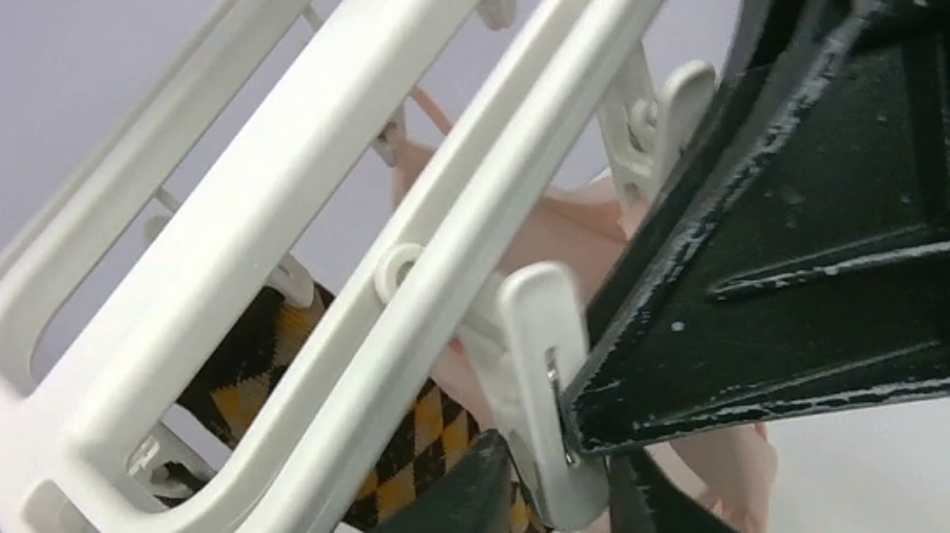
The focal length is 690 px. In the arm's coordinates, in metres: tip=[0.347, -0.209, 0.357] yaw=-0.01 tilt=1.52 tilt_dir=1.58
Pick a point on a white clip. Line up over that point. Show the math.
White clip: at (542, 377)
Going straight down, the gripper lands at: (554, 451)
Offset right in the image ~ 0.006 m
Offset up in the image ~ 0.002 m
Image right, in the arm's axes = (cos(yaw), sin(yaw)) = (cos(-0.01), sin(-0.01)) = (1.000, -0.010)
Image up, in the arm's axes = (-sin(yaw), cos(yaw)) = (0.010, 1.000)
Move = offset right * image right + offset up * image up = 0.006 * (1.000, -0.010) + 0.002 * (0.010, 1.000) = (0.006, 0.002) m
New position = tip + move = (0.347, -0.209) + (0.006, 0.002) = (0.353, -0.207) m
Distance to move = sqrt(0.006**2 + 0.002**2) = 0.006 m
Lined up before the move (within 0.02 m)? 0.006 < 0.02, so yes
